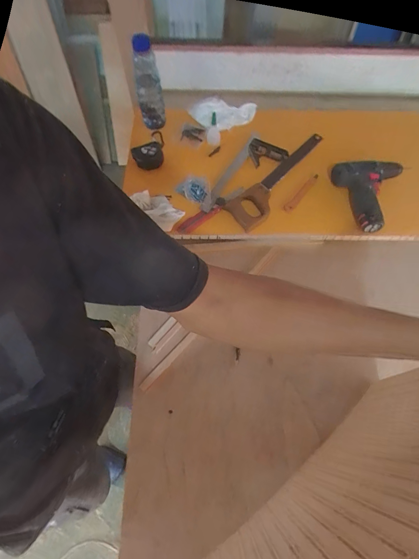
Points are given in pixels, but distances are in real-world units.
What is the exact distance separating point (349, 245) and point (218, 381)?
1.418 ft

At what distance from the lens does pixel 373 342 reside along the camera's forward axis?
0.977 feet

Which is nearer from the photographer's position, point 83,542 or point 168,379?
point 168,379

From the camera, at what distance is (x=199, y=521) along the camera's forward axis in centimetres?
50.7

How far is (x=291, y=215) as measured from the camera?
97.0cm

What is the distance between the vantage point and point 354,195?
76.3cm

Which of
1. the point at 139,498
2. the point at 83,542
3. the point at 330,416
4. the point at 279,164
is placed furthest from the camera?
the point at 83,542

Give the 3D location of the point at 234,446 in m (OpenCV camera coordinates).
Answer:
(0.046, 0.304, 0.558)

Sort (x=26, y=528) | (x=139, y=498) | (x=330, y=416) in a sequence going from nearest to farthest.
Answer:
(x=26, y=528) < (x=139, y=498) < (x=330, y=416)

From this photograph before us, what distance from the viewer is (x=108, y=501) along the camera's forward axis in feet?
3.82

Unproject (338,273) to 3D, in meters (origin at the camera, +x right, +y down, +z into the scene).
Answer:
(0.323, -0.016, 0.765)

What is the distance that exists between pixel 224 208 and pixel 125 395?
1.807 feet

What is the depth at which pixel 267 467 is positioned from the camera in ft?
1.77

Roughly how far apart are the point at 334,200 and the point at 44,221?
0.78m

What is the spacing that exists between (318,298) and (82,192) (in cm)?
24.2

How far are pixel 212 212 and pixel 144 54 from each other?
1.315 ft

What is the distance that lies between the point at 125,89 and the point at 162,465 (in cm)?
180.4

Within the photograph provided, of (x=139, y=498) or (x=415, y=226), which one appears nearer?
(x=139, y=498)

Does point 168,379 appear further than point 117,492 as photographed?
No

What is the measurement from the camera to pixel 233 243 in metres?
0.73

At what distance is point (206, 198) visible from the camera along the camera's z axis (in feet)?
2.33

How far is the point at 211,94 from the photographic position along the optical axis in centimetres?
94.7

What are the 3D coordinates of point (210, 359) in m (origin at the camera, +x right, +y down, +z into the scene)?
(0.001, 0.164, 0.623)
